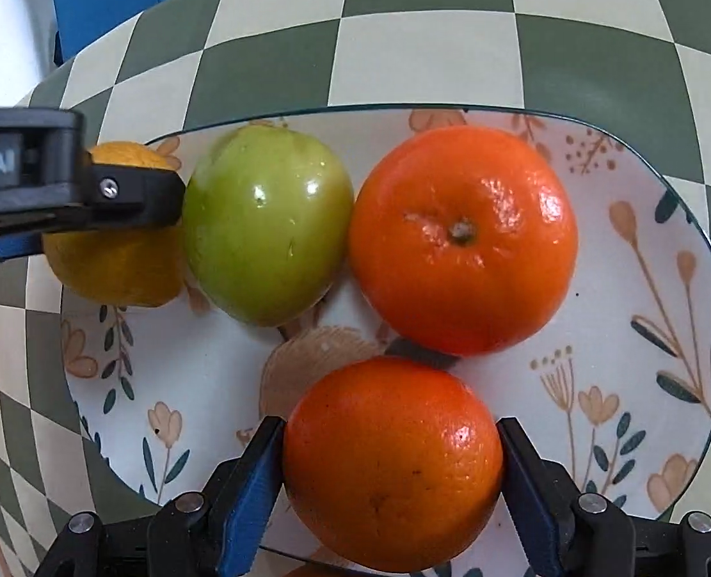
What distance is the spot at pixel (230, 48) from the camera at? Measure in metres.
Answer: 0.17 m.
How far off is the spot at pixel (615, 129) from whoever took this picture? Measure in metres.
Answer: 0.12 m.
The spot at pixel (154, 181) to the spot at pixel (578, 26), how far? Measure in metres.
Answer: 0.18 m.
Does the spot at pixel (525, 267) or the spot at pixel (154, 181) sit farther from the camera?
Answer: The spot at pixel (154, 181).
